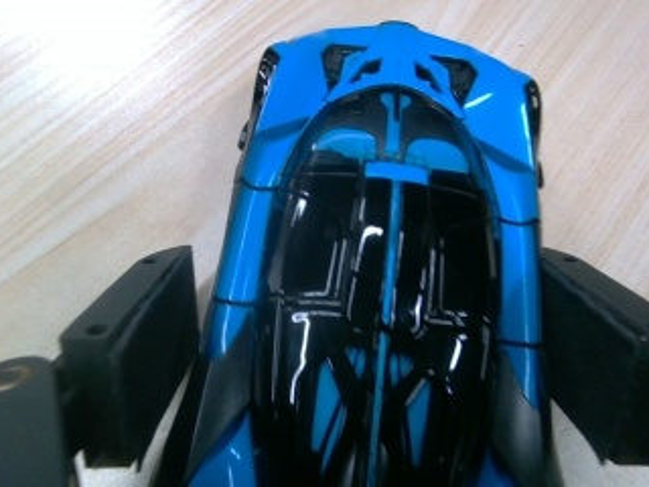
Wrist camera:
Input: Compared with the spot at x=420, y=232, is the spot at x=631, y=100 farther from the camera? (Y/N)
Output: Y
Input: What depth would a depth sensor at the camera report for the spot at x=370, y=222? No need to be exact.
Output: around 8 cm
Input: What's the depth of the spot at x=96, y=291 in this frame? No need to be exact.
Output: around 11 cm
Input: Find which of the spot at x=609, y=345 and the spot at x=625, y=120 lies farther from the camera.
Output: the spot at x=625, y=120
Input: Checking: how far is the spot at x=485, y=43 from my camera right now? No need to be exact.
Output: around 14 cm
